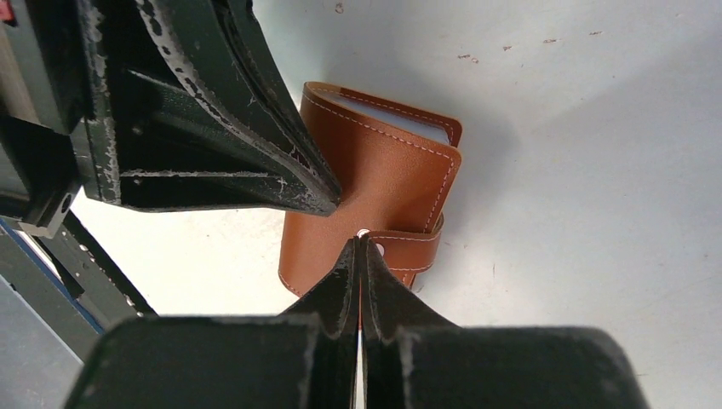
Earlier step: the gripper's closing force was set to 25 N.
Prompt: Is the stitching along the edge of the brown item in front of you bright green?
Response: No, the stitching is white or pale in colour.

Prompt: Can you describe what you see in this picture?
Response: A brown leather-like wallet or cardholder with pale stitching and a strap sits on a whitish surface, with dark gripper parts around it.

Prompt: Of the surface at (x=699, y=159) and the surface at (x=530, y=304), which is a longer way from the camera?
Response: the surface at (x=530, y=304)

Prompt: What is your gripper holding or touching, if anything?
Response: A brown leather-like wallet or cardholder

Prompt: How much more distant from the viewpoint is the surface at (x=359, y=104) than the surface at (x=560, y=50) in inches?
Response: 0.9 inches

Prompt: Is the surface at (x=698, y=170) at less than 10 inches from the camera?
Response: yes

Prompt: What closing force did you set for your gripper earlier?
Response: 25 N

